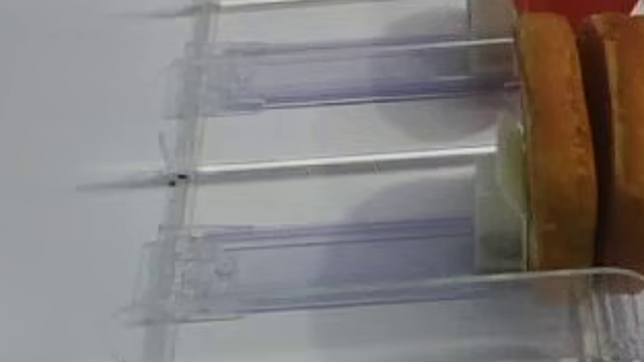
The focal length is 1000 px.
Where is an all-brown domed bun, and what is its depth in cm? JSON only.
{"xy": [624, 52], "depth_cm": 31.1}
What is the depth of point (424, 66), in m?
0.46
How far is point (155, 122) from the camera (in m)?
0.44
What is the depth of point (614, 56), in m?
0.31
